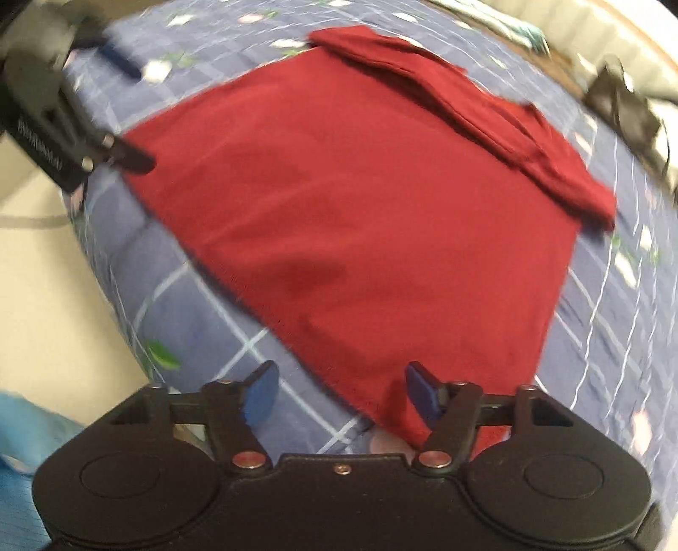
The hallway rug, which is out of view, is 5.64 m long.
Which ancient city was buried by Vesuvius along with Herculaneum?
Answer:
Pompeii
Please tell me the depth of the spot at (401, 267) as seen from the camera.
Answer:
Around 0.201 meters.
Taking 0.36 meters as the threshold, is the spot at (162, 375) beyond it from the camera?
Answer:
No.
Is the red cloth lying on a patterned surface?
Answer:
Yes, it is.
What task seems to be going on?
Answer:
A robot seems to be folding or spreading out a red cloth on a bed.
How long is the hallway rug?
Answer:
The hallway rug is 5.64 m long.
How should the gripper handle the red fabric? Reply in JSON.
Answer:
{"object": "red fabric", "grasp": "pinch an edge or corner", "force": "gentle", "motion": "lift slowly and lay flat"}
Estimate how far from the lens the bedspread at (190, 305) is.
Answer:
0.182 meters.
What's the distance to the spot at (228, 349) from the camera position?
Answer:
It's about 0.175 meters away.
